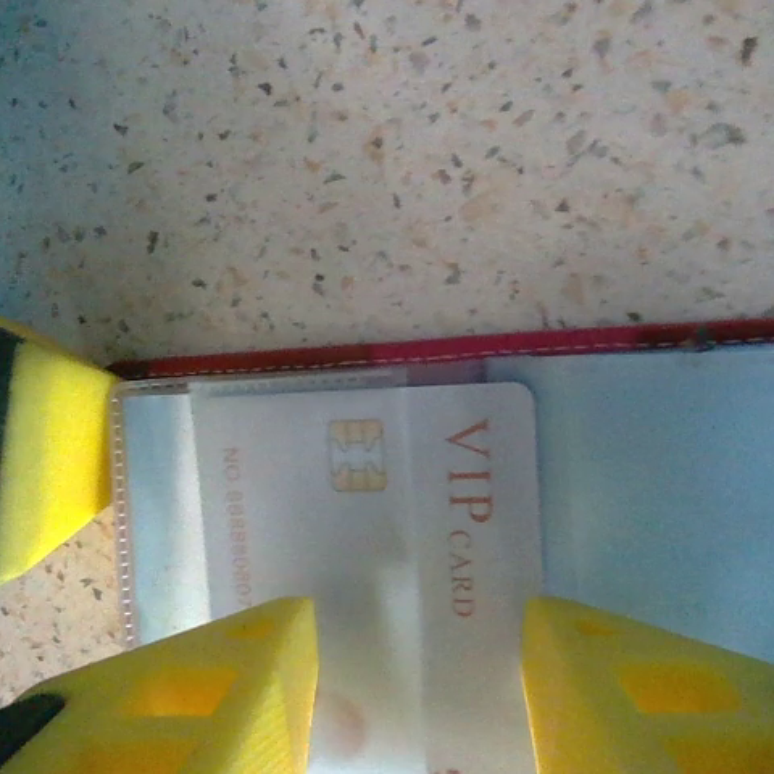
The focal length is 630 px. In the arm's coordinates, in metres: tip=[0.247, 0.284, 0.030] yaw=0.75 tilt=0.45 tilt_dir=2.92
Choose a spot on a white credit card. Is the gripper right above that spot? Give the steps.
White credit card: at (423, 486)
Where the gripper would land: (429, 607)
Error right in the picture ≈ -0.001 m
Error up in the picture ≈ 0.020 m
Picture right, in the arm's axes = (cos(yaw), sin(yaw)) = (cos(0.75), sin(0.75)) = (0.732, 0.682)
Picture up, in the arm's axes = (-sin(yaw), cos(yaw)) = (-0.682, 0.732)
Move = error right · picture right + error up · picture up = -0.001 · (0.732, 0.682) + 0.020 · (-0.682, 0.732) = (-0.014, 0.014) m
Goal = tip + move = (0.247, 0.284) + (-0.014, 0.014) = (0.233, 0.298) m
Distance to move = √((-0.014)² + 0.014²) = 0.01980 m
Lined up (within 0.02 m)? 0.01980 < 0.02, so yes
